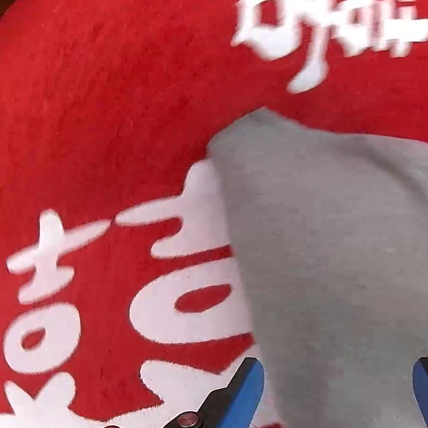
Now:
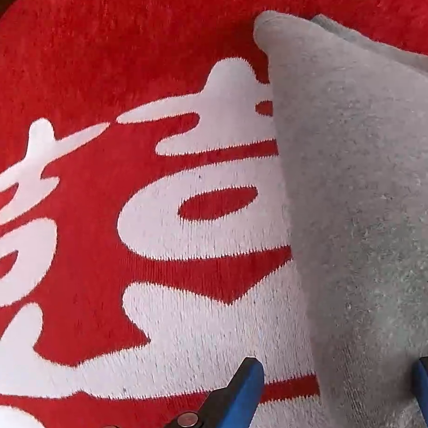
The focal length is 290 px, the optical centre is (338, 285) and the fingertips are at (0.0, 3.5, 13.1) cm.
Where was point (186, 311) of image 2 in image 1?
[187, 381]
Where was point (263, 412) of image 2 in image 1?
out of view
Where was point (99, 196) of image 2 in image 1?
[111, 290]
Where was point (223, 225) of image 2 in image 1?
[209, 316]
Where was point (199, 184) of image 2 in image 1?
[188, 282]
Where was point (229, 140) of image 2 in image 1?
[208, 243]
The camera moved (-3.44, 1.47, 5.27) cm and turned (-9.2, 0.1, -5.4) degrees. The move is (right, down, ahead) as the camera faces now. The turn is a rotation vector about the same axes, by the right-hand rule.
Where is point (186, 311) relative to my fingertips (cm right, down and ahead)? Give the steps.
In image 1: (187, 381)
Lens distortion: too large to triangulate
Depth by eye ≈ 13.3 cm
Right of the camera ≈ -7.8 cm
Down from the camera ≈ 1.3 cm
From the fingertips = (right, down, depth) − fingertips = (-7.8, 1.3, 13.3) − (0.0, 3.5, 13.1) = (-7.8, -2.2, 0.2) cm
If I closed now, would that point be between the fingertips? no
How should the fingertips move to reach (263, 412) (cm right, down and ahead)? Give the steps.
In image 1: out of view, so can't triangulate
Depth by eye ≈ 13.4 cm
Right of the camera ≈ -3.8 cm
Down from the camera ≈ 6.4 cm
From the fingertips = (right, down, depth) − fingertips = (-3.8, 6.4, 13.4) − (0.0, 3.5, 13.1) = (-3.8, 2.9, 0.3) cm
If I closed now, would that point be between the fingertips? no
